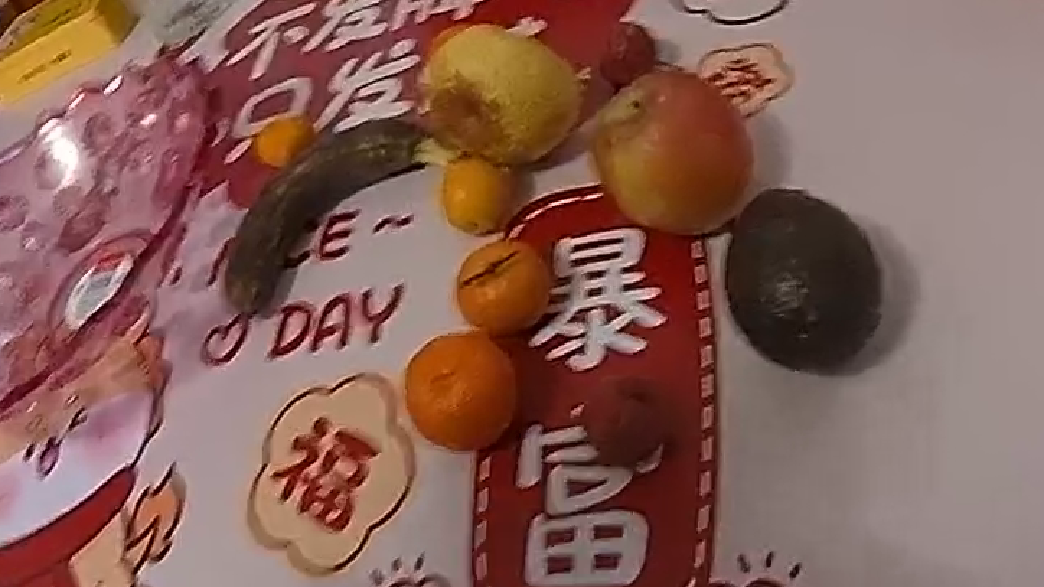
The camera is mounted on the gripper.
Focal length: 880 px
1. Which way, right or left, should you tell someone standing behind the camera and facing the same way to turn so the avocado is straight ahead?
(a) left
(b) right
b
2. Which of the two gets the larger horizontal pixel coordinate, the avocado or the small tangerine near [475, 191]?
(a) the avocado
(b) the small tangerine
a
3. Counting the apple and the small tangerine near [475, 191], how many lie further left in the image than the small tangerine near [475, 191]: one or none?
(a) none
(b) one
a
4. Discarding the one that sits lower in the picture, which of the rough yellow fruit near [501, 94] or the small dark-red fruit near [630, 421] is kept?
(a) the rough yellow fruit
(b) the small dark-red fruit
a
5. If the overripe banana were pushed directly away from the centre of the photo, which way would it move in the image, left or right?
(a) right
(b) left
b
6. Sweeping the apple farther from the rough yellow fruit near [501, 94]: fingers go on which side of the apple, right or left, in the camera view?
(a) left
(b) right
a
